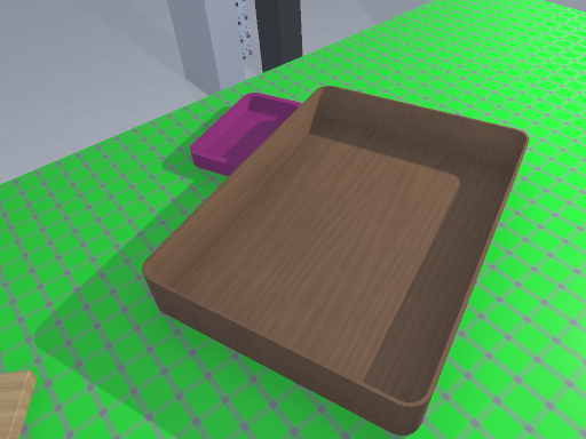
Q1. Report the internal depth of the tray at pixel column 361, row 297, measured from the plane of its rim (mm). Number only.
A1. 43

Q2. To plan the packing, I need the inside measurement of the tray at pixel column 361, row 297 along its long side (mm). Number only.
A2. 309

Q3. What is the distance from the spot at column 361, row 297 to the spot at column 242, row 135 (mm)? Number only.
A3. 263

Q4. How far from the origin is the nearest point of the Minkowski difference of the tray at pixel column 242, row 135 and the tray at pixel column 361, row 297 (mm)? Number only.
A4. 10

